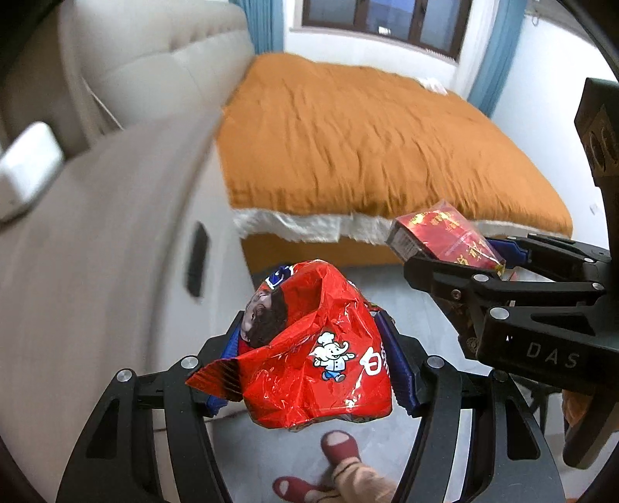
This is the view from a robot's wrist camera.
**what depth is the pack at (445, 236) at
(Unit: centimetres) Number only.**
11.4

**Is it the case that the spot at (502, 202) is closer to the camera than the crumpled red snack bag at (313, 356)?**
no

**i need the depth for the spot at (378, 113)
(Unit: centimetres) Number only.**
85.7

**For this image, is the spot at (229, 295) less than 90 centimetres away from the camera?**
yes

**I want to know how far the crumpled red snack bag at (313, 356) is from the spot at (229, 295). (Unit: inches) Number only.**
12.2

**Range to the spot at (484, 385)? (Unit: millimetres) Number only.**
58

